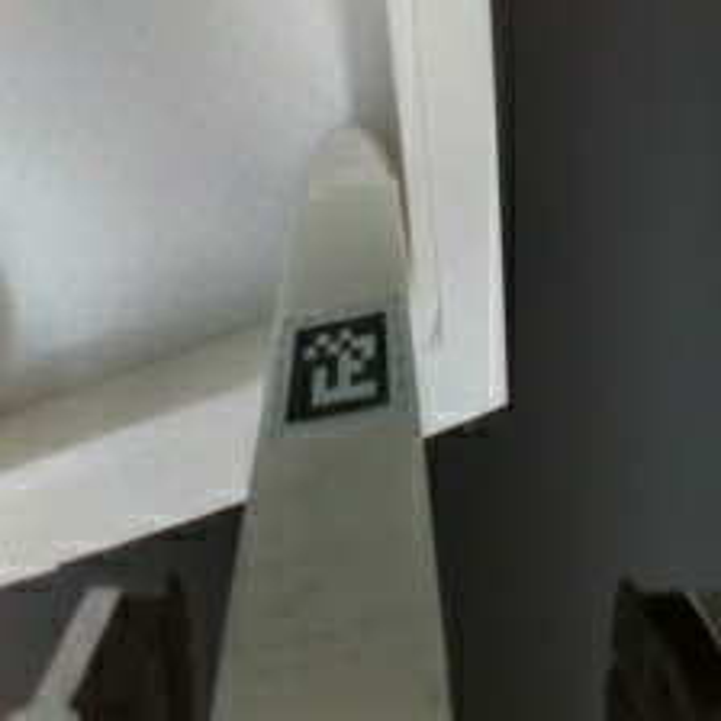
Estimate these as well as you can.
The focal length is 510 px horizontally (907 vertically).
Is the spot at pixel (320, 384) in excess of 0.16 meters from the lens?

No.

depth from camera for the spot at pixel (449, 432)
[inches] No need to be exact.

9

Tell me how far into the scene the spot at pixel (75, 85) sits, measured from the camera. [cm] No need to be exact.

17

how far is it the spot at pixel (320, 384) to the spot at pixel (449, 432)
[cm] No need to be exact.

13

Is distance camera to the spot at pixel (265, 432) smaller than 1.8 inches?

No.

